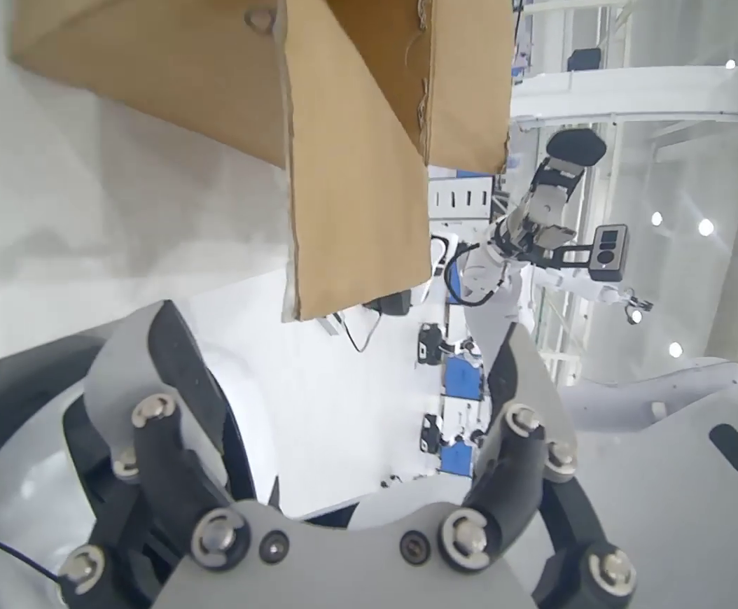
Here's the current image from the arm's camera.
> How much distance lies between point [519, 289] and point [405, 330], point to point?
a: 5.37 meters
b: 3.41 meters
b
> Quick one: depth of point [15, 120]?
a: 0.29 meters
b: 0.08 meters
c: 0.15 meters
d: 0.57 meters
c
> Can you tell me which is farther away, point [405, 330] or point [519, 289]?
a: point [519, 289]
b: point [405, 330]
b
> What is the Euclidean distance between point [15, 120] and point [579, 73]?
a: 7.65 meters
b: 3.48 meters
a
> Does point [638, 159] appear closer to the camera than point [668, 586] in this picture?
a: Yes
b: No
b
